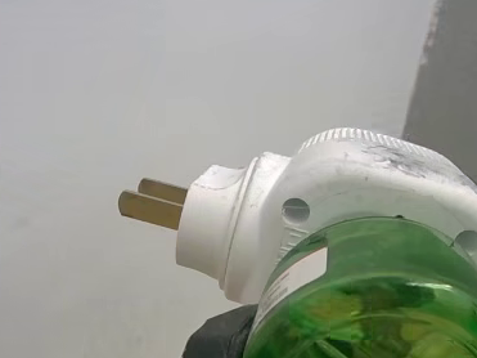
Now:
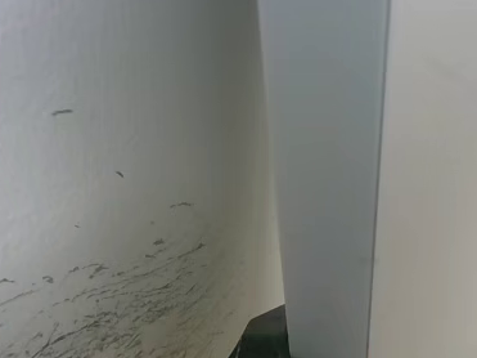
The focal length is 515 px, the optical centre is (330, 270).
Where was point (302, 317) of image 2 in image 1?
moved
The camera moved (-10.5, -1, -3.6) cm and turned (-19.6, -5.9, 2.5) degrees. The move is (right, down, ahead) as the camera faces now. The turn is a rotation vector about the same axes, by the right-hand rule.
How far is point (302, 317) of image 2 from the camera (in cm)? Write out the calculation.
In image 1: it moved, so can't triangulate
Estimated depth ≈ 6.7 cm
